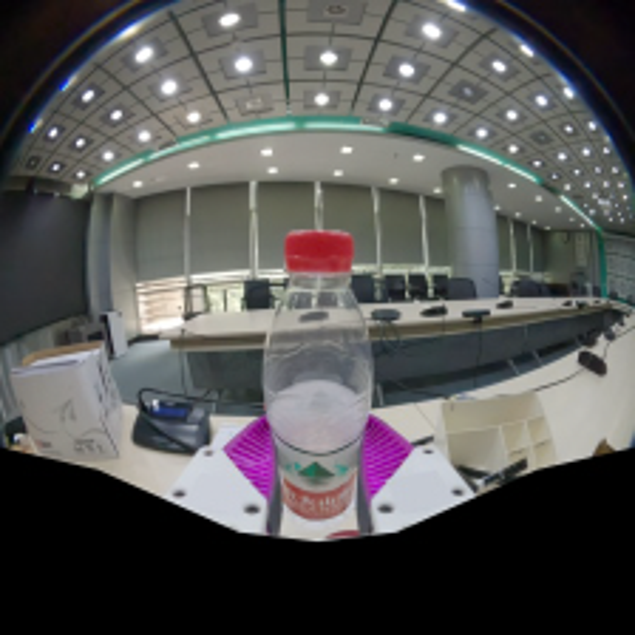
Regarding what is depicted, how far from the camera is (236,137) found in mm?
2549

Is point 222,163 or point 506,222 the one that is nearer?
point 222,163

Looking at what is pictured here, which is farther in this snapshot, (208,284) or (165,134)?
(208,284)

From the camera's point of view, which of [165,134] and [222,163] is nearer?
[165,134]

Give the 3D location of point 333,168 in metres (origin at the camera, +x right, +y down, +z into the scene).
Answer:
(0.258, -2.710, 3.975)

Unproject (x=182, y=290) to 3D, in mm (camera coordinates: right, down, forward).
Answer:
(-2794, -525, 4524)

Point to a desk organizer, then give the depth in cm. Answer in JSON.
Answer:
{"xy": [489, 435], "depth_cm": 28.9}

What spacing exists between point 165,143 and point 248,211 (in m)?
2.446

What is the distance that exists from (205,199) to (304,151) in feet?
7.721

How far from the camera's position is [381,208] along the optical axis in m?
5.150

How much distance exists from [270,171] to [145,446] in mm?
4676

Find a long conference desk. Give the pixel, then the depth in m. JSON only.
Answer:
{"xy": [426, 333], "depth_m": 1.579}

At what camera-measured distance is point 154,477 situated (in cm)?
29.9

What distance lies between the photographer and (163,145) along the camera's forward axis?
7.343 ft

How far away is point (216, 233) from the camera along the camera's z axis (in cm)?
446.9

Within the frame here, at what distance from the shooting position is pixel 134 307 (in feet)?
13.344

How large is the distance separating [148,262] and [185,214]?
127.7 cm

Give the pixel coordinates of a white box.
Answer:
(63, 389)

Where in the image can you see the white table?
(582,412)

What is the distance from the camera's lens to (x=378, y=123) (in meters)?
2.405

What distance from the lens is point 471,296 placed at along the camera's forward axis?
285.2cm

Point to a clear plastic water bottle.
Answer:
(318, 369)
